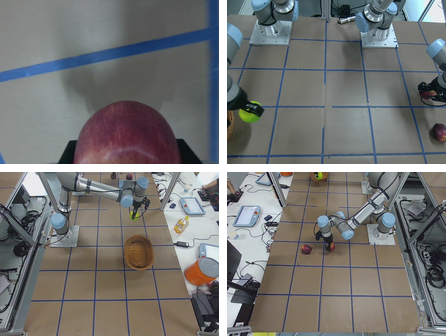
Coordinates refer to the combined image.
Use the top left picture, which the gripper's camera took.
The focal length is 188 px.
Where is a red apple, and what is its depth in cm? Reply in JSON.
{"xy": [127, 139], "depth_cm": 11.5}
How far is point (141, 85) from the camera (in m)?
0.173
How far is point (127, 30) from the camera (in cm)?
15.8
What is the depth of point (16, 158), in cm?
20.9
